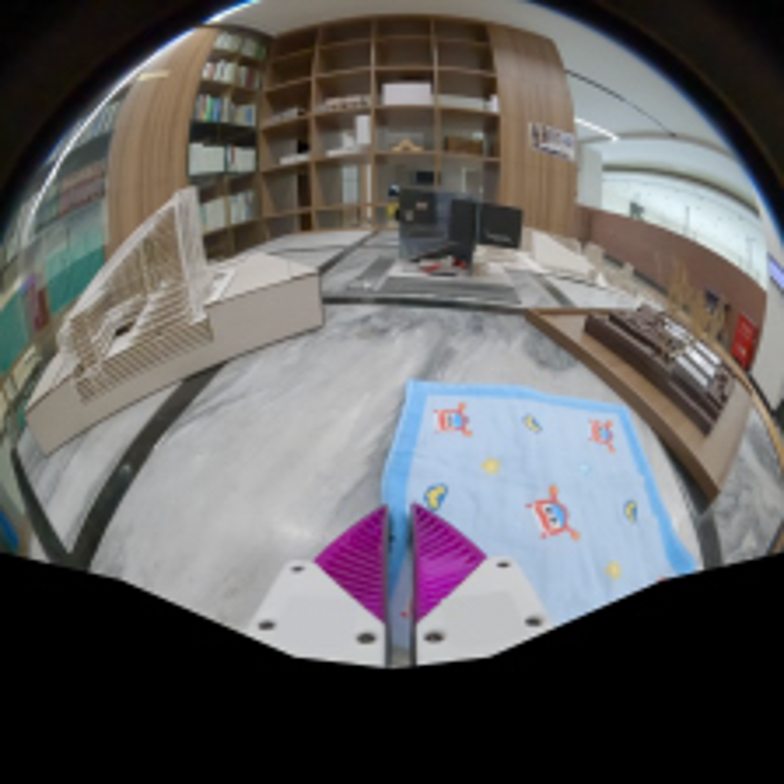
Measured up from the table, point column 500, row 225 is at 141 mm.
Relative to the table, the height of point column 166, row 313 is 98 mm.
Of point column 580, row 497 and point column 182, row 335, point column 580, row 497 is lower.
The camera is 190 mm above the table.
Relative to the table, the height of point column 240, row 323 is 49 mm.
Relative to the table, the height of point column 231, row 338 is 32 mm.
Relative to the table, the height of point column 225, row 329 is 48 mm.
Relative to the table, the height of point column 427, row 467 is 0 mm.
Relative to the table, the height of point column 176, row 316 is 89 mm.
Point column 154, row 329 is 85 mm above the table.
